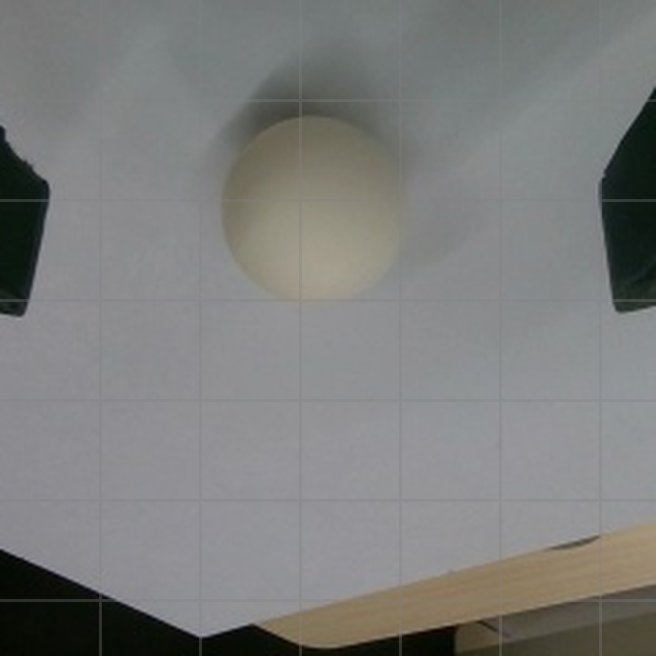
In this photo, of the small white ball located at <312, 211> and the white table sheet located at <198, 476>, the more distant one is the white table sheet.
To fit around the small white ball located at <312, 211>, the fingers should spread 1.4 in.
